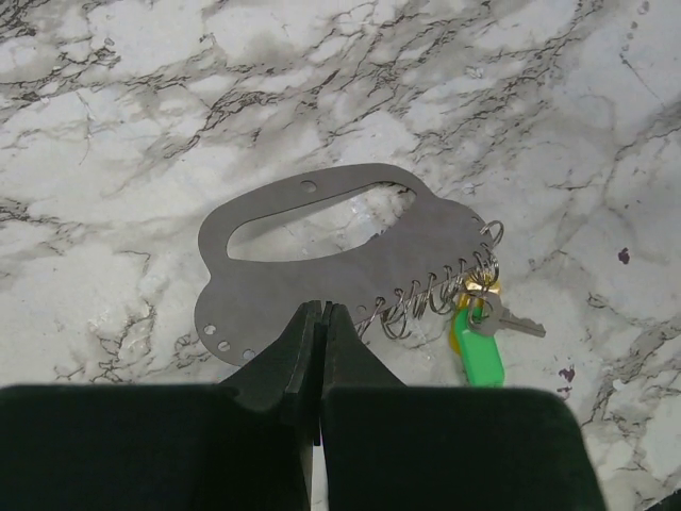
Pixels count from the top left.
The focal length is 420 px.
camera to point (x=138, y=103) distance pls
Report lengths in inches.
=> About 8.4in
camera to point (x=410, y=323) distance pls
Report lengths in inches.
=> About 9.0in
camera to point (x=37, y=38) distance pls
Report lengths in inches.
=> About 8.2in
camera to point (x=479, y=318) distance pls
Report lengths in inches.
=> About 8.8in
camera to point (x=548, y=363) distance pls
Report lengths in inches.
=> About 9.4in
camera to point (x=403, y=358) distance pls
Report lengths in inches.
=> About 8.9in
